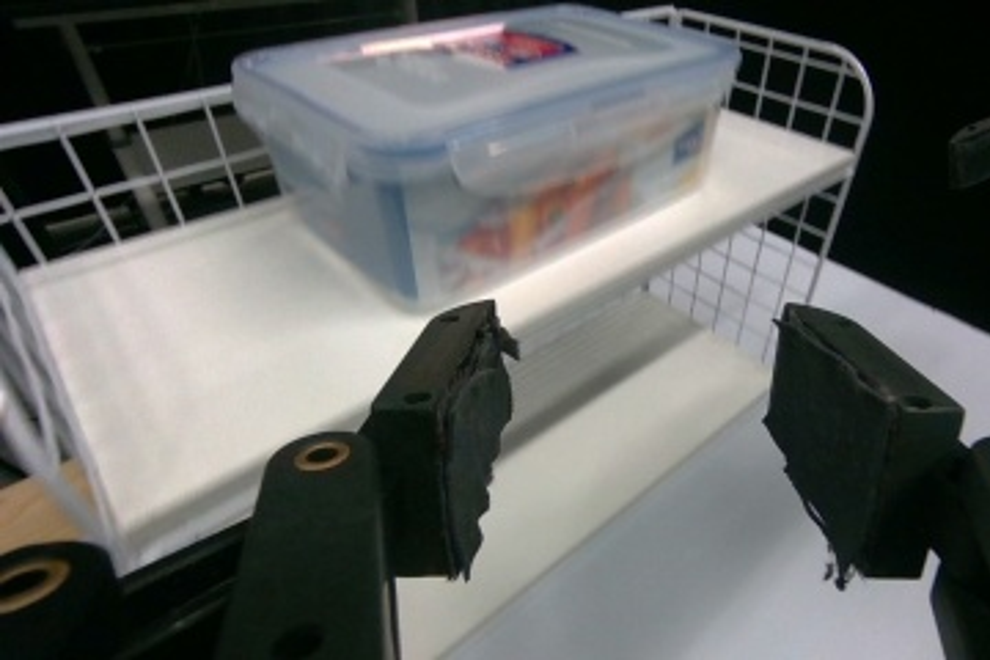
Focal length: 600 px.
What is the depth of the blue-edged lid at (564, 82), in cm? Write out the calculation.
True size ≈ 21.2 cm
Opposite edges: (256, 129), (737, 56)
Apparent size = √((737 - 256)² + (129 - 56)²) = 487 px
Depth = focal length · true size / apparent size = 600 · 21.2 / 487 = 26.1 cm
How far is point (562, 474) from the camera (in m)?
0.39
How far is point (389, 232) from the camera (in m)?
0.21
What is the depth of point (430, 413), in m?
0.07
